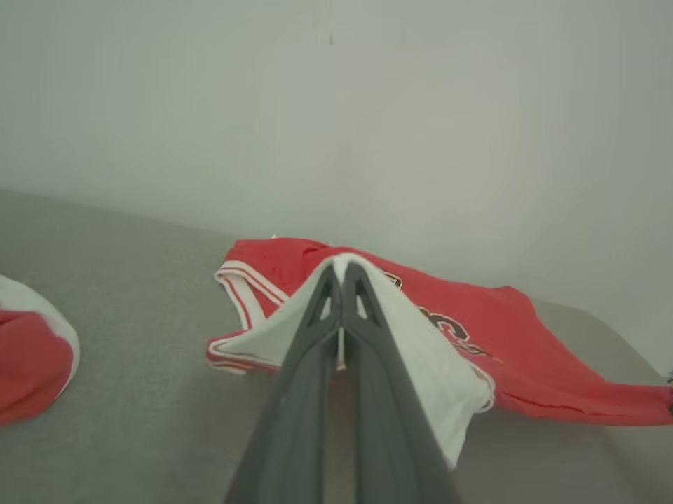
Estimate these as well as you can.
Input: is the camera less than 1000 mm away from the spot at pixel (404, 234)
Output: yes
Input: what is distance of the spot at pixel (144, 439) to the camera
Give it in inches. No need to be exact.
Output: The depth is 8 in.
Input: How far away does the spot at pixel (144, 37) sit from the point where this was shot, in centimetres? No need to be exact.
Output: It's roughly 44 cm from the lens.
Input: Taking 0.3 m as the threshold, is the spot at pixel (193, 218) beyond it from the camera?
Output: yes
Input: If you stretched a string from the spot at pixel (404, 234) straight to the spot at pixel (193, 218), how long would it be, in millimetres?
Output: I get 373 mm.
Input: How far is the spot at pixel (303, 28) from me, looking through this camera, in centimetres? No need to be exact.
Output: 46 cm or so.
